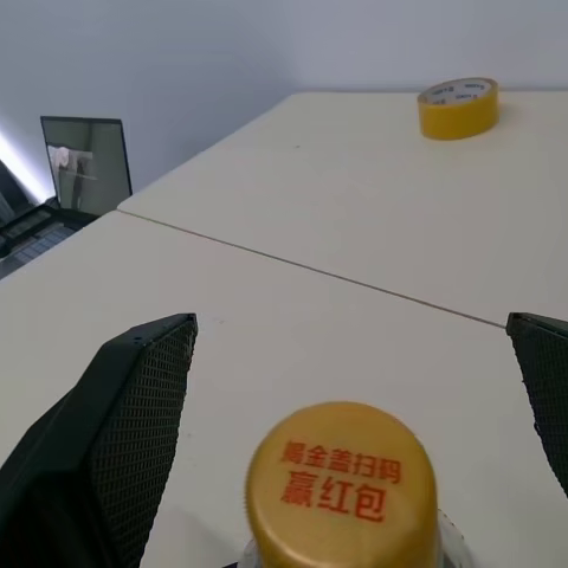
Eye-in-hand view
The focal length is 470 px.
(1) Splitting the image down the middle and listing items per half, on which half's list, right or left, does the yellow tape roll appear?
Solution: Right.
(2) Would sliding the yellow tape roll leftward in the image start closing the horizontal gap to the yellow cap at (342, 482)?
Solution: Yes.
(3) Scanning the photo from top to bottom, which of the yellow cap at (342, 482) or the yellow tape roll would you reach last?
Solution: The yellow cap.
